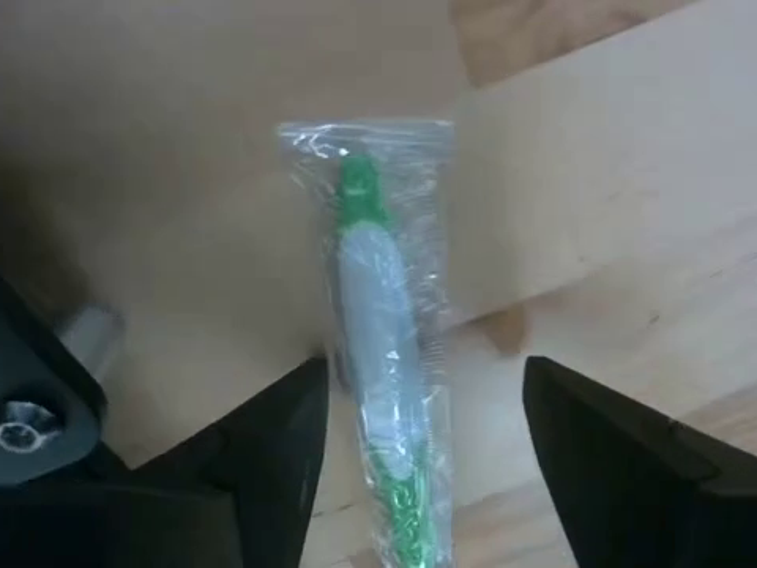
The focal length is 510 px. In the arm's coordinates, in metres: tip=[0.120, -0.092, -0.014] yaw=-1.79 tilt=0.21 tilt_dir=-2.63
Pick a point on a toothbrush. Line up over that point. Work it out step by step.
Toothbrush: at (379, 325)
Going straight down, the gripper lands at: (432, 378)
Gap right in the picture ≈ -0.012 m
Gap up in the picture ≈ 0.018 m
Picture right, in the arm's axes = (cos(yaw), sin(yaw)) = (cos(-1.79), sin(-1.79)) = (-0.217, -0.976)
Picture up, in the arm's axes = (-sin(yaw), cos(yaw)) = (0.976, -0.217)
Move = gap right * picture right + gap up * picture up = -0.012 * (-0.217, -0.976) + 0.018 * (0.976, -0.217) = (0.020, 0.008) m
New position = tip + move = (0.120, -0.092) + (0.020, 0.008) = (0.140, -0.084) m
Length of the move = sqrt(0.020^2 + 0.008^2) = 0.022 m
Already lined up (within 0.02 m)? 0.022 >= 0.02, so no
